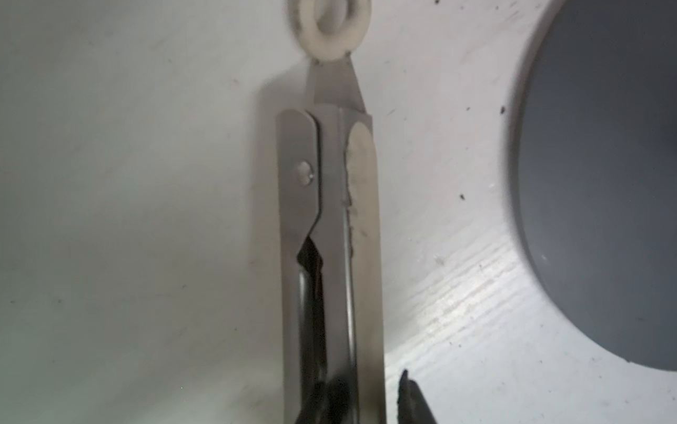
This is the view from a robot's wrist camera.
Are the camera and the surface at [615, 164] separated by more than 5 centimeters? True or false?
True
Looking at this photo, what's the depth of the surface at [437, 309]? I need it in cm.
11.4 centimeters
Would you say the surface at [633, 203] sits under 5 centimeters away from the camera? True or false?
False
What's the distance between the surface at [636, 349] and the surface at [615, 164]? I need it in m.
0.061 meters
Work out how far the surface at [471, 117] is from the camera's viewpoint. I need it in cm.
10.2 centimeters
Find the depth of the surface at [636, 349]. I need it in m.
0.114 meters
